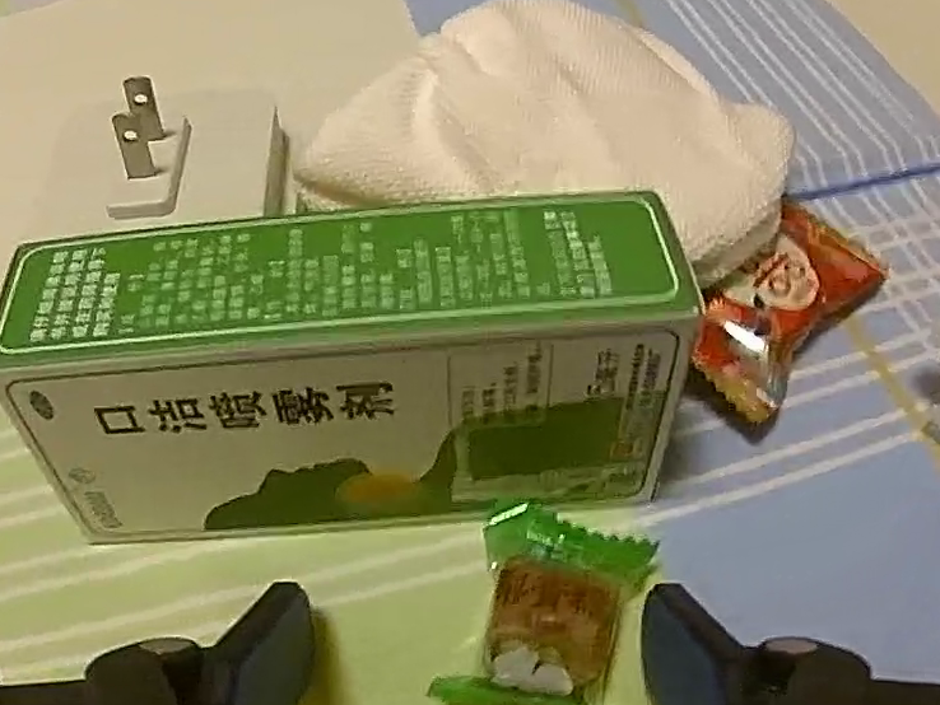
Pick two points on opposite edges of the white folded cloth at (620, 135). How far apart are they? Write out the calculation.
Physical span ≈ 9.4 cm
Edge pixels: (371, 82), (790, 172)
Apparent span = √((790 - 371)² + (172 - 82)²) = 429 px
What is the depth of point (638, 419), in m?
0.161
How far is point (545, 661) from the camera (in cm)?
14.8
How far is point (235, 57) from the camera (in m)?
0.273
